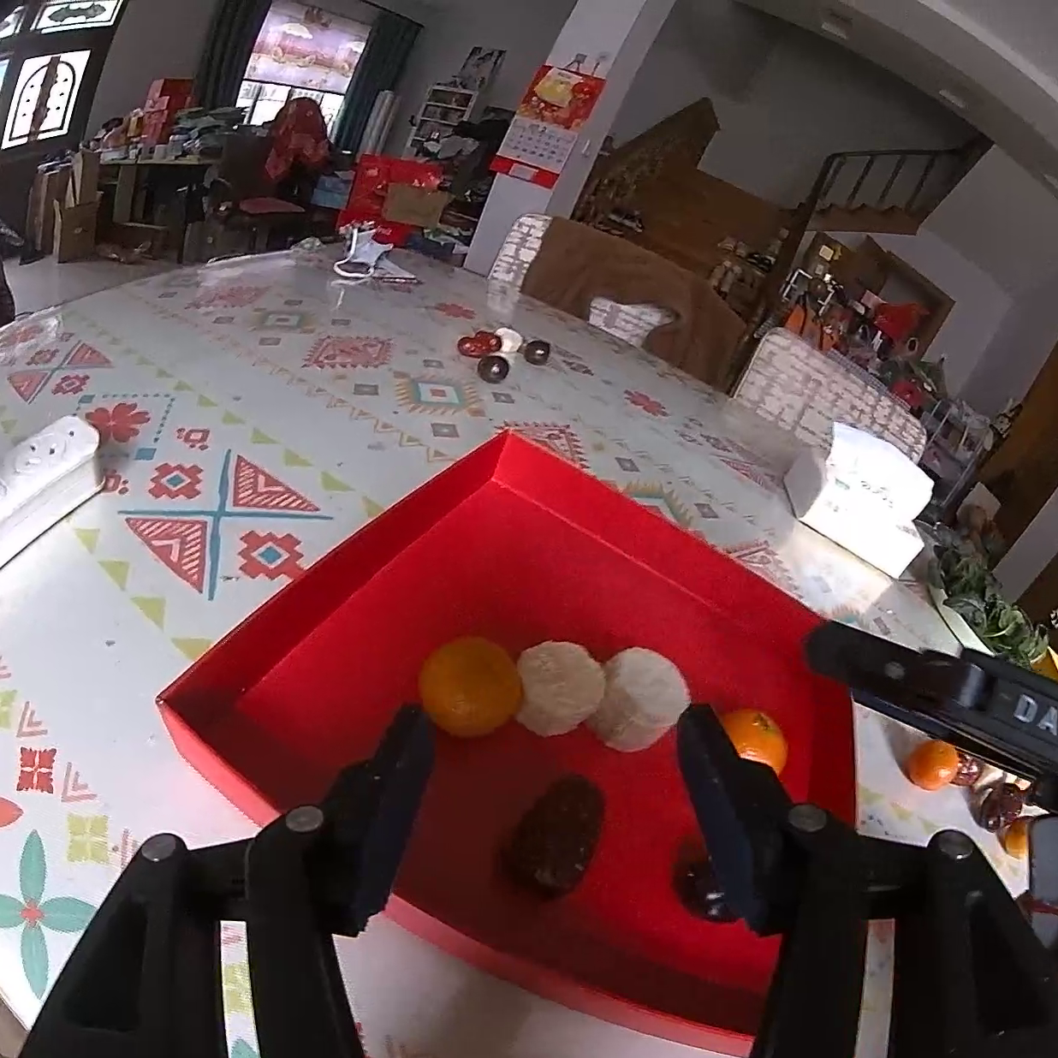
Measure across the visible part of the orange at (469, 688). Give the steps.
Actual size ≈ 3.3 cm
Edges: (454, 640), (485, 734)
Apparent size = sqrt((485 - 454)^2 + (734 - 640)^2) = 99 px
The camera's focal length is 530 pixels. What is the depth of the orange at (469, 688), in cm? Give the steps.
Distance from the camera = focal length * actual size / apparent size = 530 * 3.3 / 99 = 17.7 cm
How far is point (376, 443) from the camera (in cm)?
29.8
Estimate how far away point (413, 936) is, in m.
0.126
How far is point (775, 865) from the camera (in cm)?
6.3
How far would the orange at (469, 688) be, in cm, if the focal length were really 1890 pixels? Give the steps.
Distance from the camera = focal length * actual size / apparent size = 1890 * 3.3 / 99 = 63.0 cm
